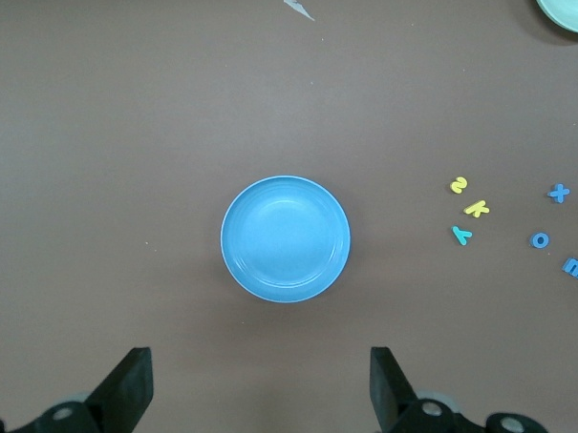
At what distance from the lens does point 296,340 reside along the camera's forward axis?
609mm

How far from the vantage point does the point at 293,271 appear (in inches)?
23.09

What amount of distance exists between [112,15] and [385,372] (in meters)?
0.627

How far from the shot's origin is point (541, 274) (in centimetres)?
59.6

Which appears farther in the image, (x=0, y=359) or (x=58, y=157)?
(x=0, y=359)

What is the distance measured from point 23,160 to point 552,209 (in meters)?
0.839

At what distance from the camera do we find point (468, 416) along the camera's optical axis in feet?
2.044

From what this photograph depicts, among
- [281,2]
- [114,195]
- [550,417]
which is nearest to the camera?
[281,2]

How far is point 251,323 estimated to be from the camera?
606 millimetres

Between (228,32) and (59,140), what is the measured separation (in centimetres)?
31.1

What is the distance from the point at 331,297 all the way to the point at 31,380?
52.8cm

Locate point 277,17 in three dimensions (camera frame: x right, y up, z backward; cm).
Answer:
(-1.7, 29.7, -54.9)

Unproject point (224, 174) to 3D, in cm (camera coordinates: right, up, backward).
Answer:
(-10.1, 6.6, -57.7)

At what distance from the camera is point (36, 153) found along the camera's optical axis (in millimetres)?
573

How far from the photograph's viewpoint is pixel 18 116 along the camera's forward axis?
56.6 cm

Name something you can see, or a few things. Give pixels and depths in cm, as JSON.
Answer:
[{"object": "blue plate", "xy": [285, 238], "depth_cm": 58.3}]

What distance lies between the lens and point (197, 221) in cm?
58.6

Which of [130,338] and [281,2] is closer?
[281,2]
